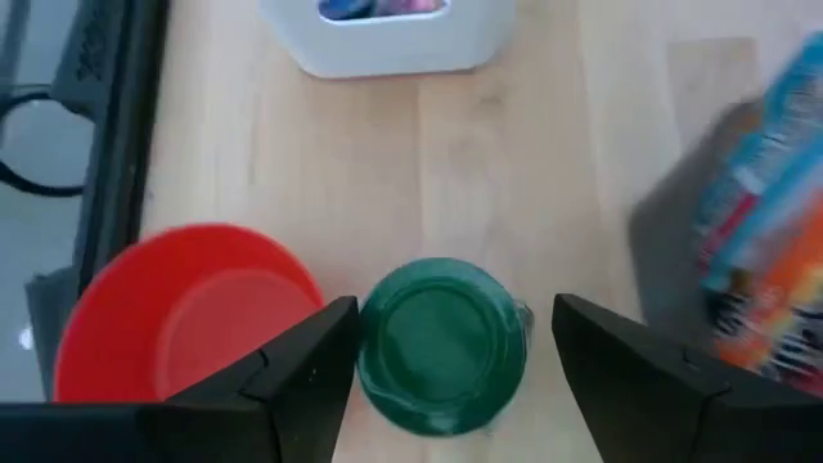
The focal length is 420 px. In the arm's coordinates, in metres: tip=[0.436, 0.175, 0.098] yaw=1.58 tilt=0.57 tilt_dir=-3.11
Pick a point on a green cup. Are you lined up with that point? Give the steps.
Green cup: pixel (441, 344)
Where the gripper would land: (453, 308)
Error right in the image: about -0.004 m
Error up in the image: about -0.008 m
Image right, in the arm's axes = (cos(yaw), sin(yaw)) = (cos(1.58), sin(1.58)) = (-0.009, 1.000)
Image up, in the arm's axes = (-sin(yaw), cos(yaw)) = (-1.000, -0.009)
Move = error right * image right + error up * image up = -0.004 * (-0.009, 1.000) + (-0.008) * (-1.000, -0.009) = (0.008, -0.004) m
New position = tip + move = (0.436, 0.175) + (0.008, -0.004) = (0.444, 0.171) m
Distance to move = sqrt(0.008^2 + (-0.004)^2) = 0.009 m
Lined up (within 0.02 m)? 0.009 < 0.02, so yes
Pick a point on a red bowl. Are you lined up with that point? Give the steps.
Red bowl: pixel (180, 320)
Where the gripper would land: (453, 308)
Error right in the image: about -0.126 m
Error up in the image: about -0.001 m
Image right, in the arm's axes = (cos(yaw), sin(yaw)) = (cos(1.58), sin(1.58)) = (-0.009, 1.000)
Image up, in the arm's axes = (-sin(yaw), cos(yaw)) = (-1.000, -0.009)
Move = error right * image right + error up * image up = -0.126 * (-0.009, 1.000) + (-0.001) * (-1.000, -0.009) = (0.002, -0.126) m
New position = tip + move = (0.436, 0.175) + (0.002, -0.126) = (0.438, 0.049) m
Distance to move = sqrt(0.002^2 + (-0.126)^2) = 0.126 m
Lined up (within 0.02 m)? 0.126 >= 0.02, so no
